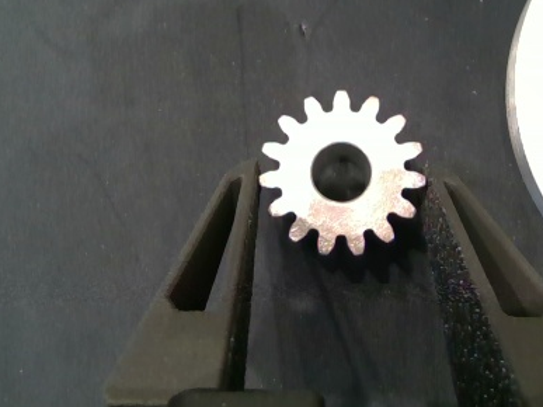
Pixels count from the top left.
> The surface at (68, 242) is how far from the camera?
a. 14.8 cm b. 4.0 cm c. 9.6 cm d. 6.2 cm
a. 14.8 cm
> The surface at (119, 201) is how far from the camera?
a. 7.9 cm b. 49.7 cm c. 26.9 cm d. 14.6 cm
d. 14.6 cm
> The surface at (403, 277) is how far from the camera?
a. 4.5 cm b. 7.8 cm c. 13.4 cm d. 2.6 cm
c. 13.4 cm
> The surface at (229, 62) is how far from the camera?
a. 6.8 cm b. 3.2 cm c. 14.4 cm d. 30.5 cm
c. 14.4 cm
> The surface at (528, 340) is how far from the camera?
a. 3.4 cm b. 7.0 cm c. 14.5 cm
b. 7.0 cm
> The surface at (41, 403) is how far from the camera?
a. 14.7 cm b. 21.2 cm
a. 14.7 cm
